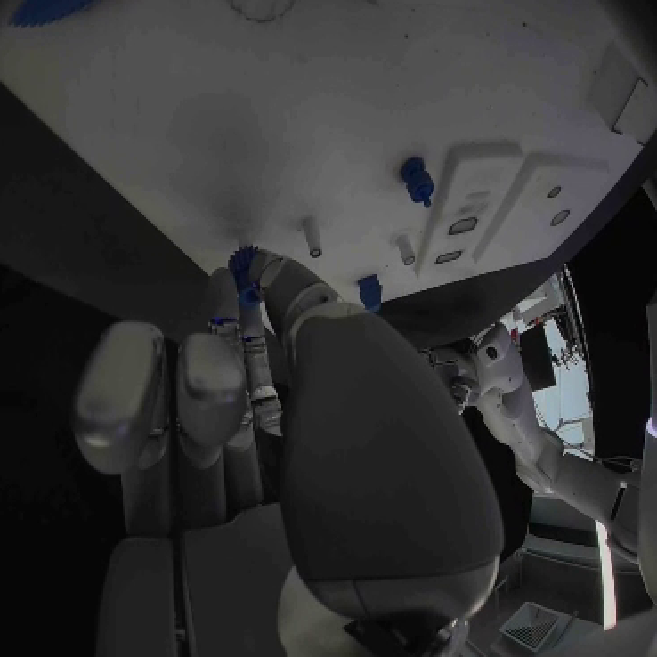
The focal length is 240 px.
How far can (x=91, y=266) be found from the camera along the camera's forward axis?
0.104 meters

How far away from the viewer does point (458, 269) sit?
0.235 meters

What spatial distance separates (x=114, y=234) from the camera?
96 millimetres

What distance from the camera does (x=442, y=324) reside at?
443 millimetres

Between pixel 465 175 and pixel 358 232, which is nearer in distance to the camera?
pixel 465 175

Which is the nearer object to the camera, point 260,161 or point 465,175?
point 260,161

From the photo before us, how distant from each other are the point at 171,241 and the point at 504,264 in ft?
1.090

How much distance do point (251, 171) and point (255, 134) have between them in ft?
0.055

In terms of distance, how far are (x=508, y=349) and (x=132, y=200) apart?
41.7cm

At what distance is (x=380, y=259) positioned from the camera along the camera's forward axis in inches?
7.71

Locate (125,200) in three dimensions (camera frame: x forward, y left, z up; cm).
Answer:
(8.4, 9.6, 5.3)

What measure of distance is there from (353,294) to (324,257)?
0.072 metres

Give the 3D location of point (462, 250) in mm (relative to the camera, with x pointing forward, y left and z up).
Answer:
(192, -118, 57)

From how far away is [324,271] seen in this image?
19.3 cm

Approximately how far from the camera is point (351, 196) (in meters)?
0.131

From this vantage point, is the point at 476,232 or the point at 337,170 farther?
the point at 476,232

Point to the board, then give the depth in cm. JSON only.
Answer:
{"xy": [235, 95], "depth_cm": 6.9}

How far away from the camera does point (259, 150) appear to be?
9.2cm
